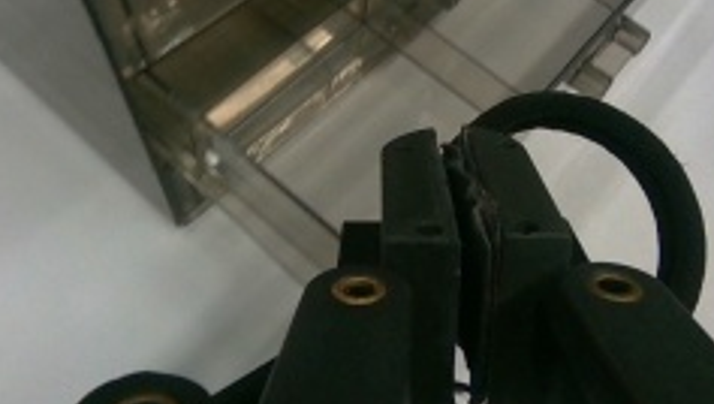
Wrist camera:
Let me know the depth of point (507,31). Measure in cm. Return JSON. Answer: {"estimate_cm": 26.6}
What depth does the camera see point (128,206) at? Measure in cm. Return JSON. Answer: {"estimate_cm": 22.1}
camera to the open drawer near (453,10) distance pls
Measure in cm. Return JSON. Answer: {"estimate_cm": 26.9}
